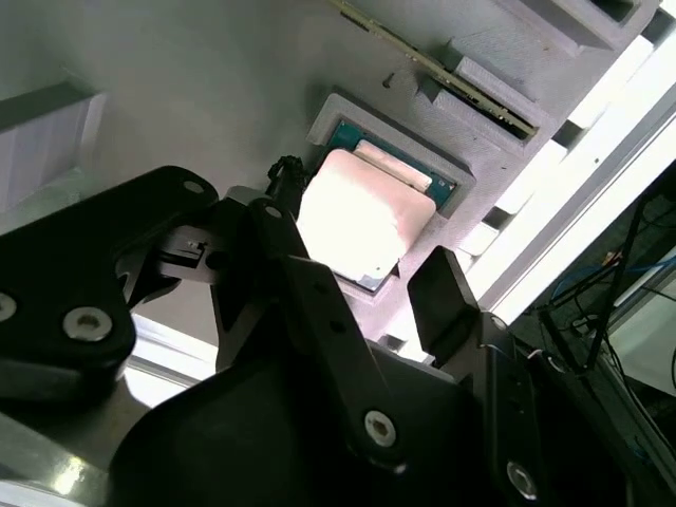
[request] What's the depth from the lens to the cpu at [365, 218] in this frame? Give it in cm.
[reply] approx. 14.7 centimeters
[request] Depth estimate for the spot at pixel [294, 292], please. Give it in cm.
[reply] approx. 8.4 centimeters
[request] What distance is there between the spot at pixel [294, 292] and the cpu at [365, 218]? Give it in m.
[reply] approx. 0.069 meters
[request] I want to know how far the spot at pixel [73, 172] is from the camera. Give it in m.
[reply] approx. 0.159 meters
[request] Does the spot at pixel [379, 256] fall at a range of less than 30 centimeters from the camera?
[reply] yes
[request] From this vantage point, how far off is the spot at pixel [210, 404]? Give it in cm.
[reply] approx. 6.5 centimeters
